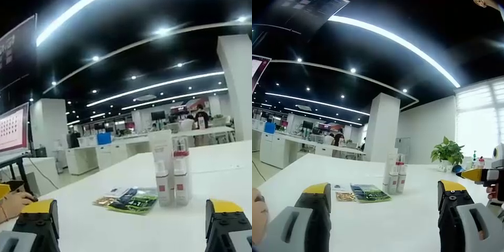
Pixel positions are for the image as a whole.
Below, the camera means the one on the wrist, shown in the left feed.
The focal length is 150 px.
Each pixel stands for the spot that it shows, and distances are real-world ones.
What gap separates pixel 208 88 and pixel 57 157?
5628 millimetres

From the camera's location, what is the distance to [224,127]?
2.50m

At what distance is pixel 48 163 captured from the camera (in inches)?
73.50

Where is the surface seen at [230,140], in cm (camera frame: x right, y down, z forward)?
(231.4, 26.9, 269.0)

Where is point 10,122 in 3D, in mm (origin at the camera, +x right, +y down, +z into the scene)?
(-637, -33, 633)

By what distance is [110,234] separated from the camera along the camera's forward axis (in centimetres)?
24.3

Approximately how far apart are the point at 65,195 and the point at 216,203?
55.3 cm

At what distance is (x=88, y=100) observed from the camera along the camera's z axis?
5.44 m

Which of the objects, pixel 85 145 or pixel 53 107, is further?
pixel 53 107

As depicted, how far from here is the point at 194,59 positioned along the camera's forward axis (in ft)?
11.58

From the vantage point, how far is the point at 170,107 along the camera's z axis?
5279 mm

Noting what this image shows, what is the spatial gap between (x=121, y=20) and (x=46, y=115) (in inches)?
145.59

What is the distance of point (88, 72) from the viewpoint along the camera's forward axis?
3.98 m

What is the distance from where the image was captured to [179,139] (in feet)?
1.13

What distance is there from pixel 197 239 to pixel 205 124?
3373 mm

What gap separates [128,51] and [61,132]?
10.891 ft

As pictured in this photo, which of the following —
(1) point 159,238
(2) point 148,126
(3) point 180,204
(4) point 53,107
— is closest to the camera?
(1) point 159,238

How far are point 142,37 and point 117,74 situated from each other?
1.81 metres

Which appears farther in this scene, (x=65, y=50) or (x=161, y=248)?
(x=65, y=50)

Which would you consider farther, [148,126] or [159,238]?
[148,126]

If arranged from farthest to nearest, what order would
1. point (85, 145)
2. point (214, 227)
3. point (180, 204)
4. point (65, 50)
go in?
point (85, 145), point (65, 50), point (180, 204), point (214, 227)

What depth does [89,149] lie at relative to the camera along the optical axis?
3762 mm

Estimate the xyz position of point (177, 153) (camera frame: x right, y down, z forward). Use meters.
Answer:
(0.124, 0.064, 0.335)
